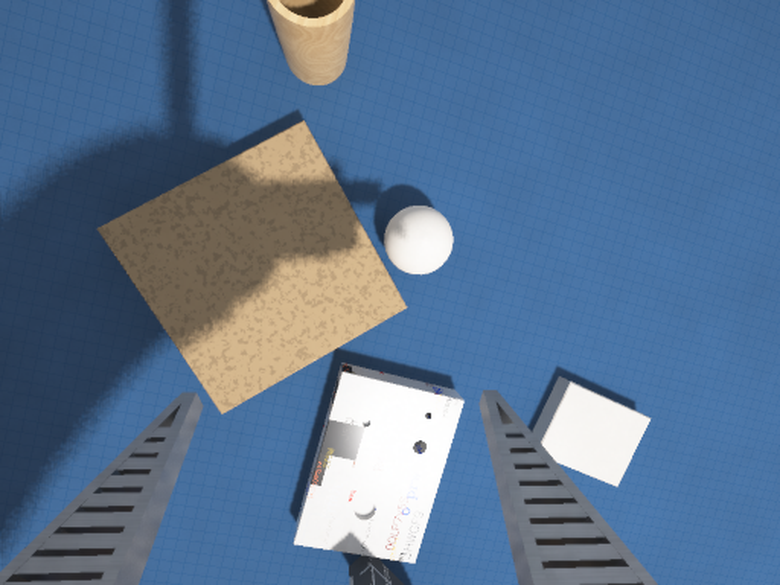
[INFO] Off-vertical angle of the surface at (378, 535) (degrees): 90
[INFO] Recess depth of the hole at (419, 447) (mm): 12
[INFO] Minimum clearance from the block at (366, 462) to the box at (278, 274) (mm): 15
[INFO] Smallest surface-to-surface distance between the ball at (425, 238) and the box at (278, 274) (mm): 5
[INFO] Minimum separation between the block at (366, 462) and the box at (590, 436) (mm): 66
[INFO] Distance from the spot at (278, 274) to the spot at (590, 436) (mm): 247
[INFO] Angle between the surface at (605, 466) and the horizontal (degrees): 0
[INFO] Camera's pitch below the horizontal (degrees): 80
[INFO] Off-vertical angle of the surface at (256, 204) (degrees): 90
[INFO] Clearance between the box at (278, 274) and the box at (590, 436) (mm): 132
